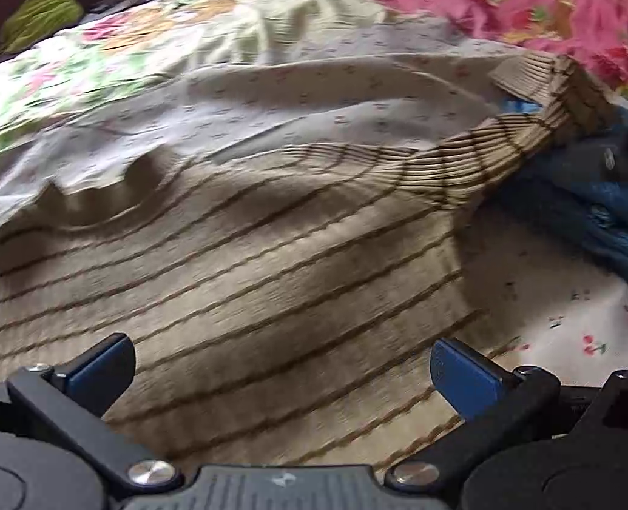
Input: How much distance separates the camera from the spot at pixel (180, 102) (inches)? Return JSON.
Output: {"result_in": 20}
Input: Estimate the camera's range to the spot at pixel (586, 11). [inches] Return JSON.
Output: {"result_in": 19}
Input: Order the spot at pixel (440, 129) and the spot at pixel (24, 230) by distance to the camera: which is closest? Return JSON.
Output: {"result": "spot at pixel (24, 230)"}
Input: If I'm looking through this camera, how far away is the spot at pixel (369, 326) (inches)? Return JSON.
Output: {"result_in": 10}
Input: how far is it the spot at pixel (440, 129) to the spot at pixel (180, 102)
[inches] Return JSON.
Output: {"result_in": 12}
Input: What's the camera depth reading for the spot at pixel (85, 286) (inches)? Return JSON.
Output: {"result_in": 12}
